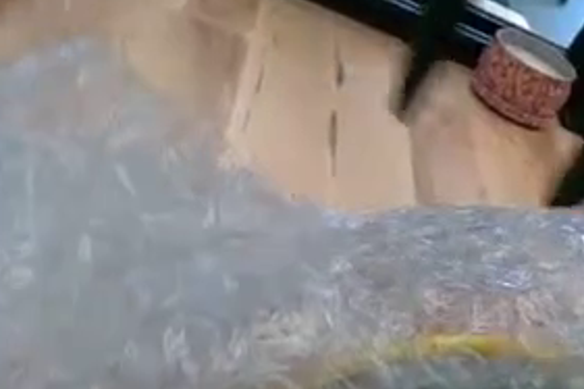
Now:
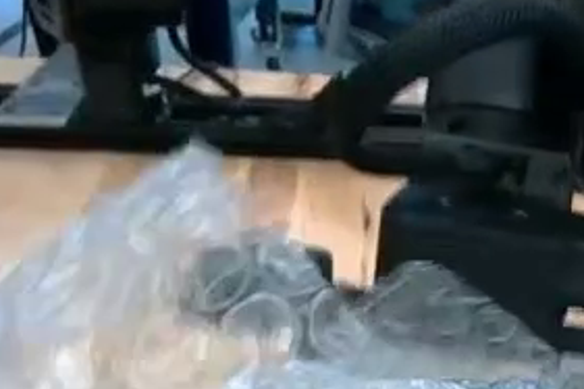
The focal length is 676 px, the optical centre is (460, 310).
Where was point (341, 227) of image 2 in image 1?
[306, 64]
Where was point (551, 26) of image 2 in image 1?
moved
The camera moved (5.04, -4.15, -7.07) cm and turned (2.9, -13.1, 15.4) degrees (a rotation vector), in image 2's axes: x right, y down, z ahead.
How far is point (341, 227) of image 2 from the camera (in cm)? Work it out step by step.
Same point in image 1: (306, 64)
Lens distortion: small
With the camera's turn undone = (306, 64) rotated by (-2.9, 13.1, -15.4) degrees = (411, 136)
Parallax in y = 136 - 227 = -91 px
Pixels from centre = 136 - 310 = -174 px
Depth = (focal length * move down - pixels from centre * move ahead) / parallax = (676 * (-4.15) - (-174) * (-7.07)) / (-91) = (-2805.4 - 1230.18) / (-91) = -4035.58 / (-91) = 44.3 cm
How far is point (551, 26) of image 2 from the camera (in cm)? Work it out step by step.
Same point in image 1: it moved, so can't triangulate
Depth by eye ≈ 17.2 cm
